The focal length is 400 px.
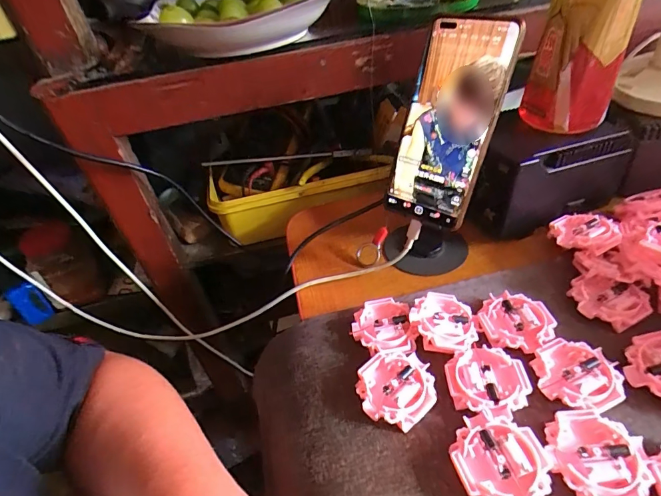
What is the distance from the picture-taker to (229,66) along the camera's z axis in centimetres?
38.4

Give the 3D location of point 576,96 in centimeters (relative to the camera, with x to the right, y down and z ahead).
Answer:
(22.5, -13.8, 36.3)

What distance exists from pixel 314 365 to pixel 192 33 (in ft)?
0.988

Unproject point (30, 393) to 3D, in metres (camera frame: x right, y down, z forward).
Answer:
(-0.192, 0.094, 0.255)

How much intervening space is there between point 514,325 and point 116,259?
454 millimetres

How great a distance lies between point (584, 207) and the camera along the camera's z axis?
412mm

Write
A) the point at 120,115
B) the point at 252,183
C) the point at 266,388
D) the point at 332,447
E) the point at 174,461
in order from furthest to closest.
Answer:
the point at 252,183 → the point at 120,115 → the point at 266,388 → the point at 332,447 → the point at 174,461

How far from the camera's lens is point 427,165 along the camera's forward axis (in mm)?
347

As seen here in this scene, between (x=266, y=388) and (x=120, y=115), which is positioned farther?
(x=120, y=115)

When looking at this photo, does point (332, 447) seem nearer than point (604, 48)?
Yes

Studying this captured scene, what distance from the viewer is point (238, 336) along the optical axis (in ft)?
2.222

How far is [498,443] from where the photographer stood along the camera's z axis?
0.791 feet

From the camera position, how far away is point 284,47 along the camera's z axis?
38.4 cm

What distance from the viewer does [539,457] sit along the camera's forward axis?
0.233m

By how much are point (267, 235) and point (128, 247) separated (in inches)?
6.71

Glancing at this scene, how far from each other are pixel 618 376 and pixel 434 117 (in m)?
0.237

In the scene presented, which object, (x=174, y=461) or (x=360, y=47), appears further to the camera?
(x=360, y=47)

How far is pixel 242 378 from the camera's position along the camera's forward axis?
69.8 cm

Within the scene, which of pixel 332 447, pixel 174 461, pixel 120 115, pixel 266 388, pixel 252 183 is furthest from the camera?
pixel 252 183

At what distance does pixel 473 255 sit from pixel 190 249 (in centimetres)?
37.0

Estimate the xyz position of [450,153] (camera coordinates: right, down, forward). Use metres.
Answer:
(0.101, -0.080, 0.335)

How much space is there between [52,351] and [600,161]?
1.626ft

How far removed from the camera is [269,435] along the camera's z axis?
29.9 cm
